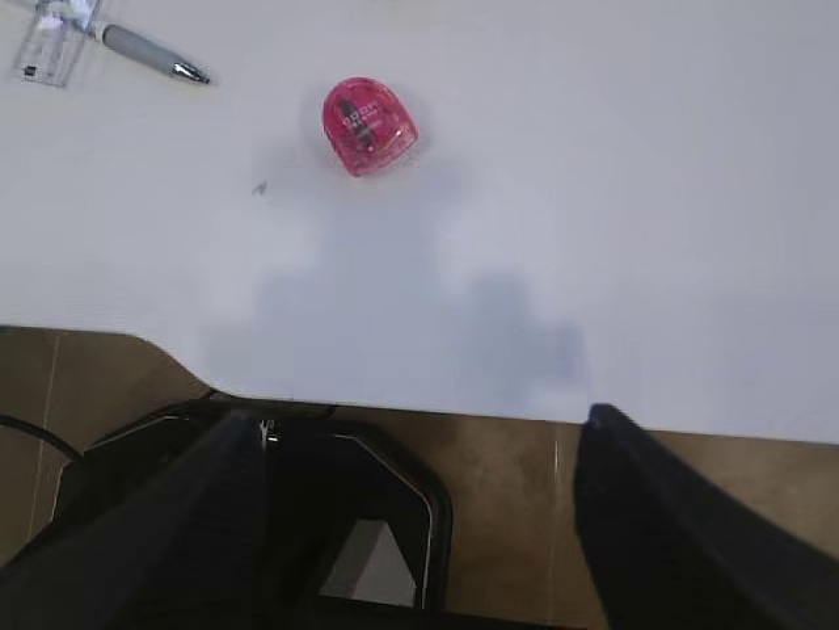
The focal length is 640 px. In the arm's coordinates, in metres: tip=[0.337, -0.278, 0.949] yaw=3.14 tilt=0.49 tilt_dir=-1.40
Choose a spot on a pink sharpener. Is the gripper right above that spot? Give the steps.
Pink sharpener: at (370, 127)
Where the gripper would land: (442, 368)
Offset right in the image ≈ -0.031 m
Offset up in the image ≈ 0.107 m
Image right, in the arm's axes = (cos(yaw), sin(yaw)) = (cos(3.14), sin(3.14)) = (-1.000, 0.002)
Image up, in the arm's axes = (-sin(yaw), cos(yaw)) = (-0.002, -1.000)
Move = offset right * image right + offset up * image up = -0.031 * (-1.000, 0.002) + 0.107 * (-0.002, -1.000) = (0.031, -0.107) m
Goal = tip + move = (0.337, -0.278) + (0.031, -0.107) = (0.368, -0.385) m
Distance to move = sqrt(0.031^2 + (-0.107)^2) = 0.111 m
Lined up (within 0.02 m)? 0.111 >= 0.02, so no
